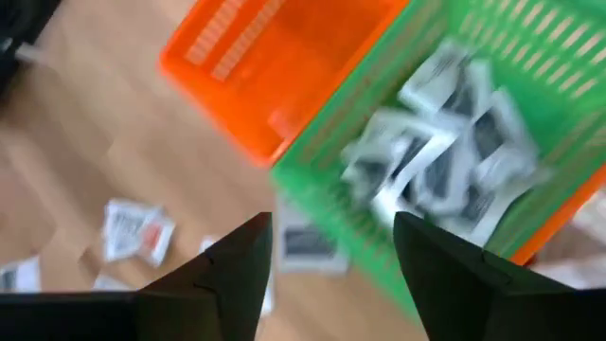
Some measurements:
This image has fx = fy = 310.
What sideways direction in this view does the green basket located at (540,38) need to be moved for it to be in line with the gripper?
Answer: left
With the gripper held still, toward which side of the image should the white packet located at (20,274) be moved to come in line with it?
Answer: right
Keeping the orange basket located at (261,56) where it is, which way must the green basket located at (540,38) be moved to reach it, right or left?
Answer: left
In this wrist-camera image, is the green basket located at (540,38) farther from the camera than the white packet or closer to it?
Answer: closer
Imagine the robot picked up the orange basket located at (261,56) and placed it at the green basket located at (540,38). Would it have moved the object closer to the camera or farther from the camera?
Answer: closer
Should the orange basket located at (261,56) go down or up in the frame in order to reach the white packet?
Answer: down
